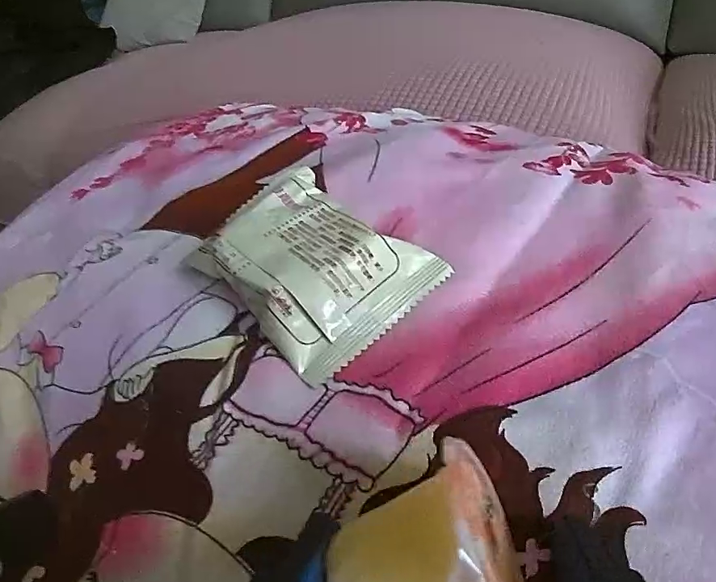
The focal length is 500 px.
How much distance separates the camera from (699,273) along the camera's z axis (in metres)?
0.16

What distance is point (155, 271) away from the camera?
0.20 metres

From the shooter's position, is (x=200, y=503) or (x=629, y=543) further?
(x=200, y=503)

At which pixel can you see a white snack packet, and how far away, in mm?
[313, 268], 165 mm

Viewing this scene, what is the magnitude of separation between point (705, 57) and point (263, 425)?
78.7 cm

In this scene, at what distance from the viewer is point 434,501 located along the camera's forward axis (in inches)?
3.60

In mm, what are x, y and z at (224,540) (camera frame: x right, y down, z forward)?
(-39, 65, 119)

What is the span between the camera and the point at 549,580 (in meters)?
0.10

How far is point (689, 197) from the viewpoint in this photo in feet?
0.67

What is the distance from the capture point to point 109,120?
1.930 feet

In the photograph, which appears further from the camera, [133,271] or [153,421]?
[133,271]

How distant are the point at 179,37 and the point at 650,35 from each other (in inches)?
36.34

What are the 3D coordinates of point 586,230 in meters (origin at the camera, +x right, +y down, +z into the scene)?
(0.093, -0.028, 0.191)

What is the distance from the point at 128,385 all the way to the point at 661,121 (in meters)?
0.46

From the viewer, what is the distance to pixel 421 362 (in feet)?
0.50

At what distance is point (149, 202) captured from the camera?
25.9cm

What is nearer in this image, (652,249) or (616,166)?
(652,249)

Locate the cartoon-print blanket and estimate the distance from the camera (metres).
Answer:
[715, 389], 0.124 metres

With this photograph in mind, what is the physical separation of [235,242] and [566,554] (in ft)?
0.48

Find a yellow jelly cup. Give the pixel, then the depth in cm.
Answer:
[424,563], 8.5 cm
